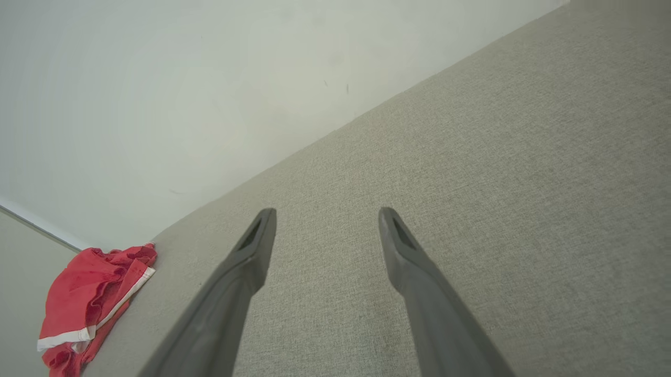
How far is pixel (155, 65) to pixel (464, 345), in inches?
About 26.1 inches.
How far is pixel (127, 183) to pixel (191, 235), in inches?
About 17.6 inches.
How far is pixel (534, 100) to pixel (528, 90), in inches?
About 0.7 inches.
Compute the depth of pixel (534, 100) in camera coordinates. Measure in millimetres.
About 221 millimetres.
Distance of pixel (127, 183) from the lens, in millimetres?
About 710 millimetres.
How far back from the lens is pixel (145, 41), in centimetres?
About 48.4 centimetres.
